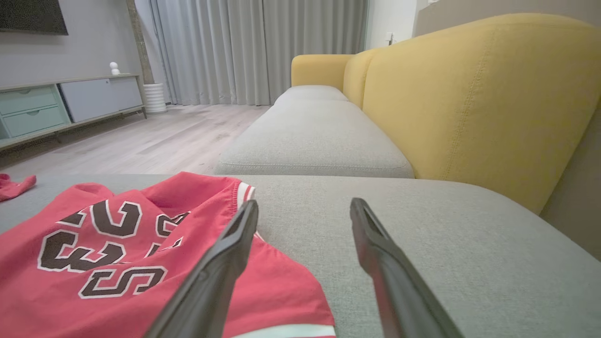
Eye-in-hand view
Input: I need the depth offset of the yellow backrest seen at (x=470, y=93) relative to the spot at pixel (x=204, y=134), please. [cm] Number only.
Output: -165
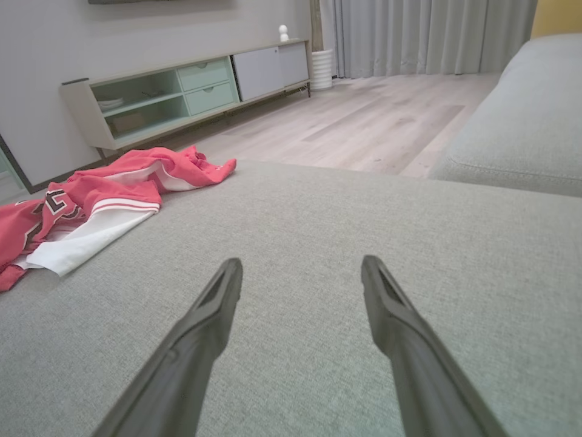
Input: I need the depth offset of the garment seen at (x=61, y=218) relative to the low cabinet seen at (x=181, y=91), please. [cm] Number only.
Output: -167
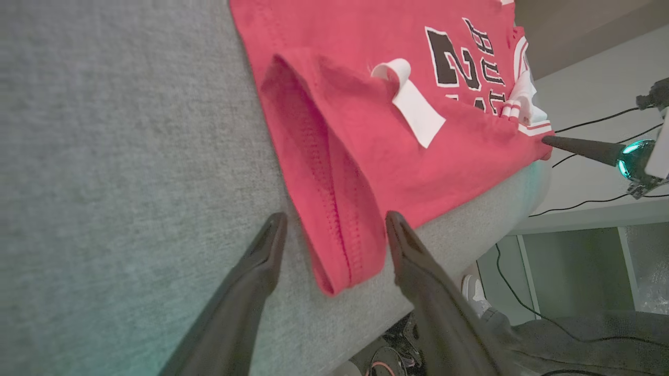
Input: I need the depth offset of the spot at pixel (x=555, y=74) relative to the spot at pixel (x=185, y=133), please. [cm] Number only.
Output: 78
